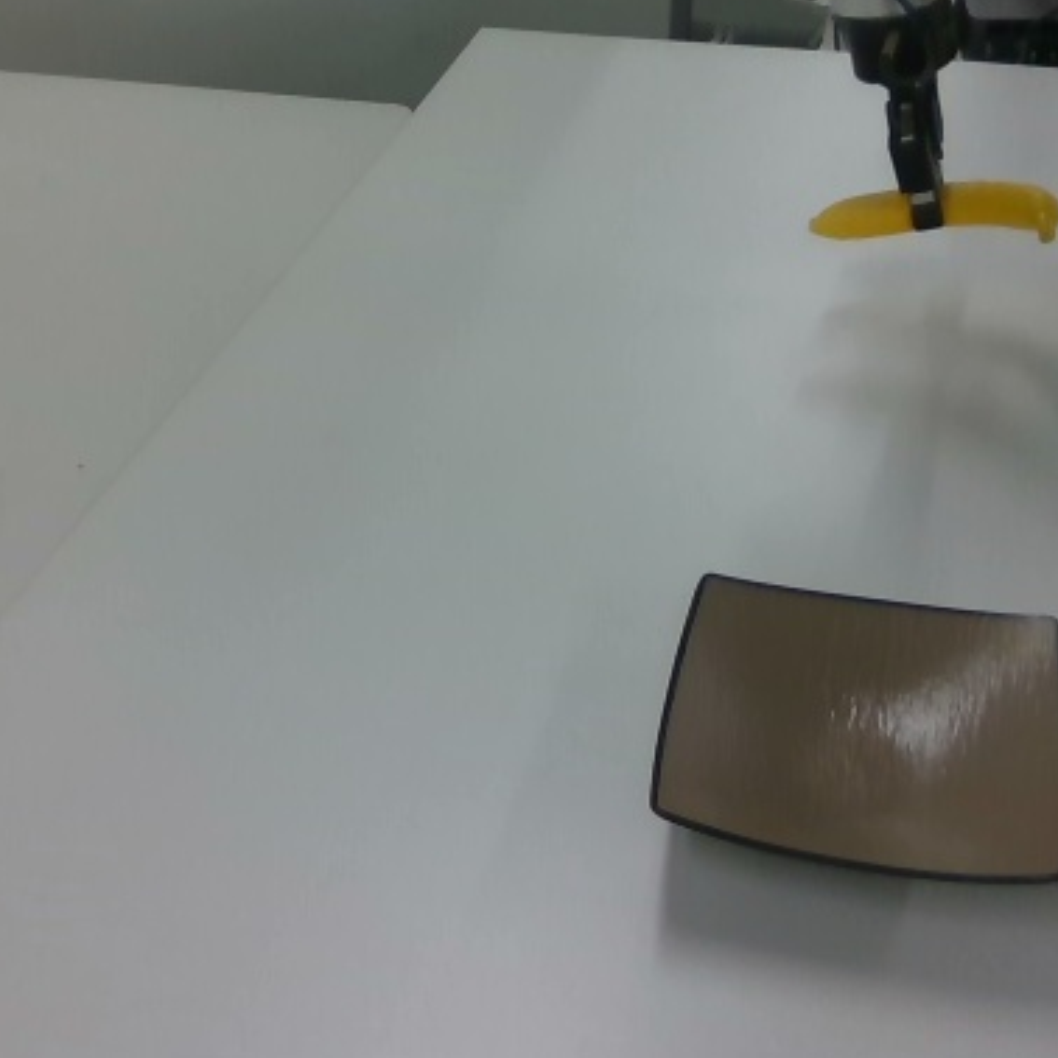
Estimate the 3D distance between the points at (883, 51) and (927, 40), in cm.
3.1
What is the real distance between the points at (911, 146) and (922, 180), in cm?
4.3
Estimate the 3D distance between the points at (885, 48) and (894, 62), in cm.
1.2
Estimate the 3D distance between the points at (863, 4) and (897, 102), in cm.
8.0
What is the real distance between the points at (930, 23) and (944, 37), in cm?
1.8
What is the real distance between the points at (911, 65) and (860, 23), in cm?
5.0
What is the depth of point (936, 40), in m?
1.232
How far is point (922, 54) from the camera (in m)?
1.234
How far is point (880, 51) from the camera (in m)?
1.239
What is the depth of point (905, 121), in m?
1.251
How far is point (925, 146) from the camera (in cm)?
124.1
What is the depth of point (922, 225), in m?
1.317
